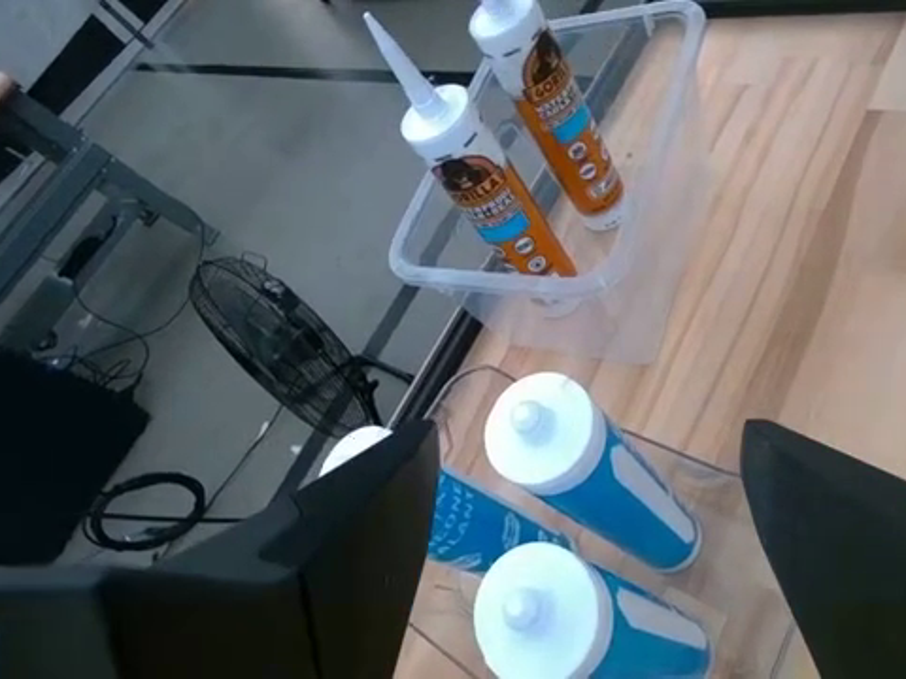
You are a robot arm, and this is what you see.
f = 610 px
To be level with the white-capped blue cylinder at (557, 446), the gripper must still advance eleven centimetres.
